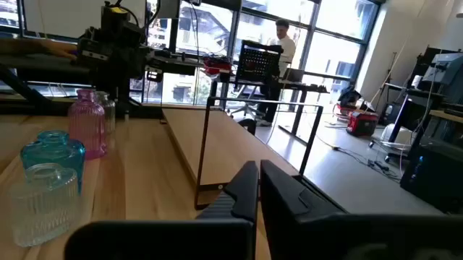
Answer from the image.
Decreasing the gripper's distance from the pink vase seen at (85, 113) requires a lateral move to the left.
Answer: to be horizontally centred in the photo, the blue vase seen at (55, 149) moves right.
